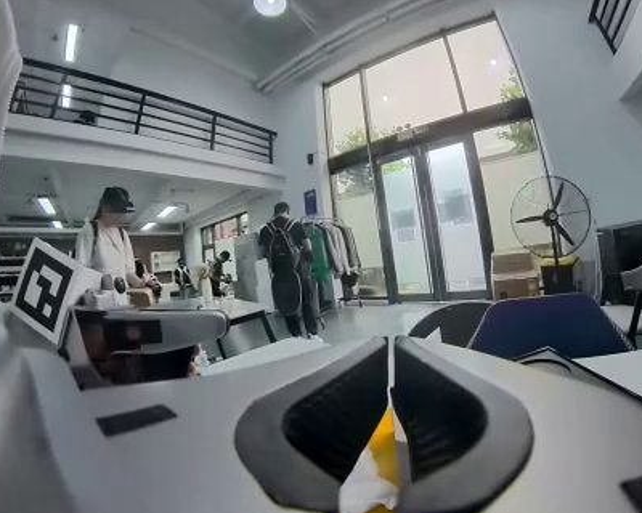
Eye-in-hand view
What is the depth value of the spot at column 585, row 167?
Around 5.2 ft.
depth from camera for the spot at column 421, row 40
Around 9.7 ft.
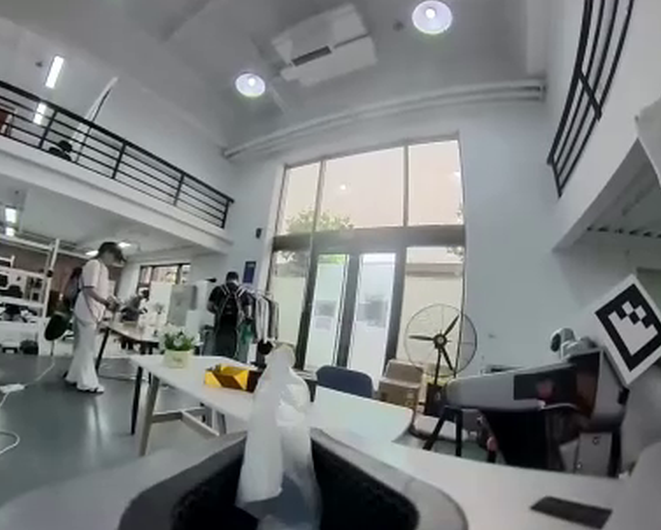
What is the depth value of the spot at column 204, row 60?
Around 13.9 ft.
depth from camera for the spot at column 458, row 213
Around 13.2 ft.
